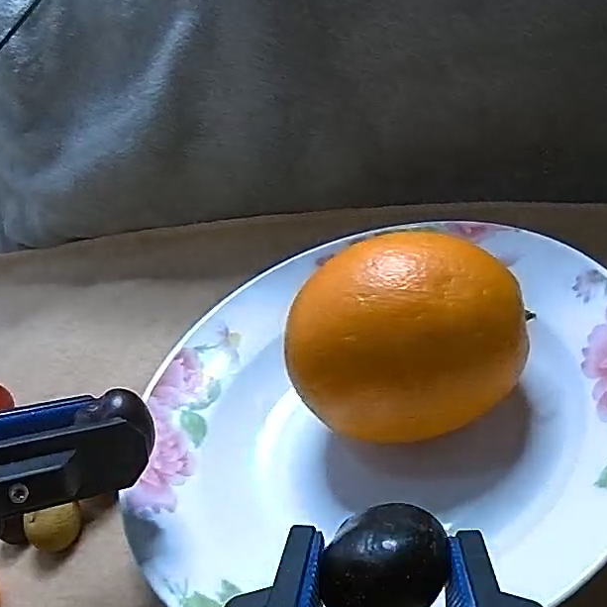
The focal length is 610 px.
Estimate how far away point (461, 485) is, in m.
0.188
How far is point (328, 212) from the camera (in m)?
0.288
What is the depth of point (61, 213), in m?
0.336
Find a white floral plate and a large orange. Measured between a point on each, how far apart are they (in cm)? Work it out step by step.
White floral plate: at (557, 470), depth ≈ 17.2 cm
Large orange: at (409, 333), depth ≈ 16.1 cm
Gap across the image ≈ 5.9 cm
Depth gap = 17.2 - 16.1 = 1.1 cm
Total distance = √(gap across the image² + depth gap²) = √(5.9² + 1.1²) = 6.0 cm
